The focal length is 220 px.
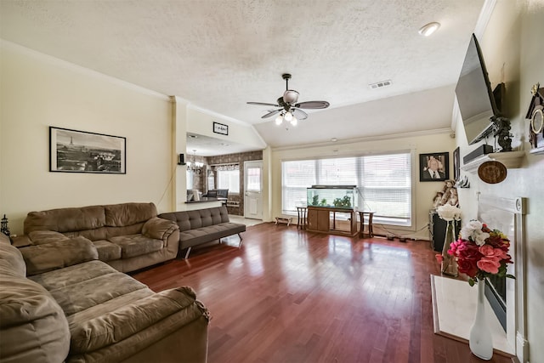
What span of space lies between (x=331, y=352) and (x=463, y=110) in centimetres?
248

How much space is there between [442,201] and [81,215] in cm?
606

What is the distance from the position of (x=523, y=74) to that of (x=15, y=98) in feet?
16.2

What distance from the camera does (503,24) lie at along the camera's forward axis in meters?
1.71

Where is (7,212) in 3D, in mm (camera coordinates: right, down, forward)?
(-3220, 372, 2709)

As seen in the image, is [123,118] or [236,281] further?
[123,118]

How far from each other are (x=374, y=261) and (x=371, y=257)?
208 mm

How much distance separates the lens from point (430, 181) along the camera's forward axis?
4.75 meters

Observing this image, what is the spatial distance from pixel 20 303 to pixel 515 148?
8.64 feet

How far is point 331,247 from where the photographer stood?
14.1 ft

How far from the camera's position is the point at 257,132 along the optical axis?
6516 millimetres

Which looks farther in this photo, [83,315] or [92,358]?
[83,315]

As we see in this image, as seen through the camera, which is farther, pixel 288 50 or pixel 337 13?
pixel 288 50

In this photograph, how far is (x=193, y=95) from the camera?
13.6 feet

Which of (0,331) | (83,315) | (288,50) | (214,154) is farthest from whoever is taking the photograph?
(214,154)

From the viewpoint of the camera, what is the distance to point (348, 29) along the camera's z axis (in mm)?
2338

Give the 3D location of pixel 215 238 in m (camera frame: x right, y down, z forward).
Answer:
(-1.03, 1.04, 4.05)

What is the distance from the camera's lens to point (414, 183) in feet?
16.1

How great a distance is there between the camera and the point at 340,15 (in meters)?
2.15

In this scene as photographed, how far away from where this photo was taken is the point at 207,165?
895 cm

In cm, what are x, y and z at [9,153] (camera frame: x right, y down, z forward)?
(-319, -34, 271)

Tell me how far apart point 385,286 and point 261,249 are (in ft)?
7.13

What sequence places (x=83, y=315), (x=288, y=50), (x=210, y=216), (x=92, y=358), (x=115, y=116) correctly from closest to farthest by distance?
(x=92, y=358) → (x=83, y=315) → (x=288, y=50) → (x=115, y=116) → (x=210, y=216)
